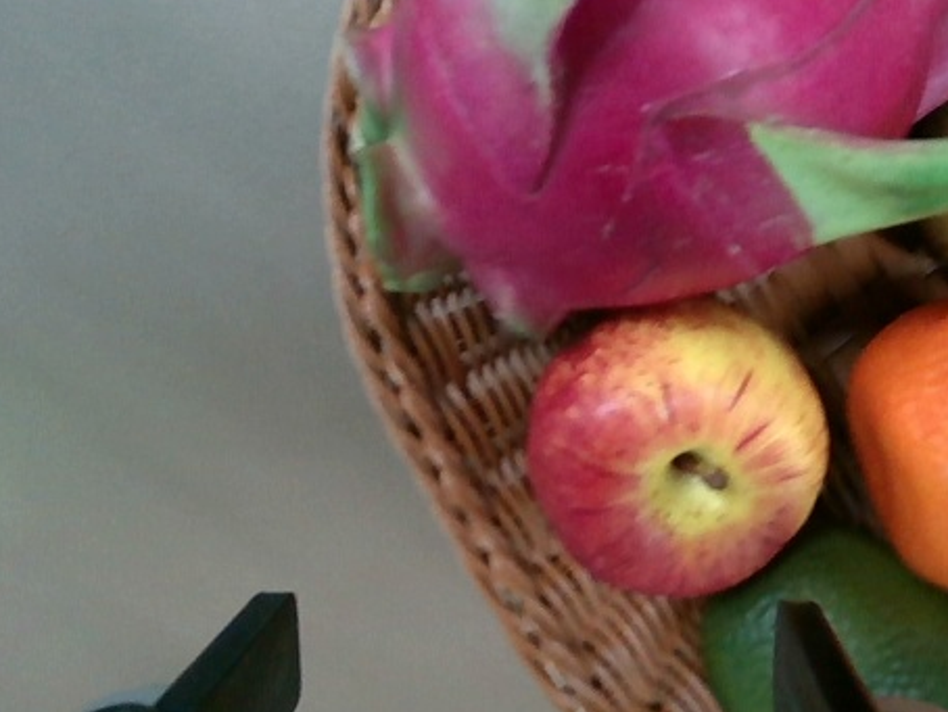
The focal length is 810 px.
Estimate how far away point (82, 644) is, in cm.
31.6
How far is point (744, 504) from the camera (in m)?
0.175
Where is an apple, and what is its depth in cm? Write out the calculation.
Location: (675, 449)
Edge pixels: (552, 528), (805, 369)
Span in pixels = sqrt((805 - 552)^2 + (528 - 369)^2) = 299 px
Real span: about 6.7 cm
Depth = focal length * real span / span in pixels = 810 * 6.7 / 299 = 18.2 cm
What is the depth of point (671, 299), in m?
0.174
